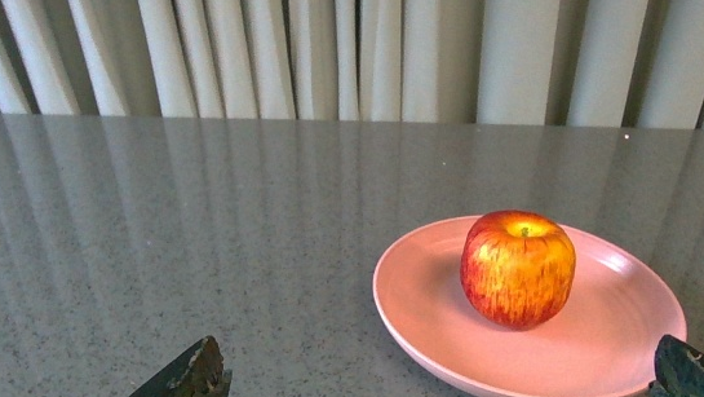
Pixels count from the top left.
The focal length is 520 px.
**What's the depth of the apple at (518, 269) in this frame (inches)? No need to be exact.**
12

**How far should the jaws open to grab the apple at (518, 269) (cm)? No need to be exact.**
7

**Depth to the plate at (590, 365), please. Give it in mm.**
309

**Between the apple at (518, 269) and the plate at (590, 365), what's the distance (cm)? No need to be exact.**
7

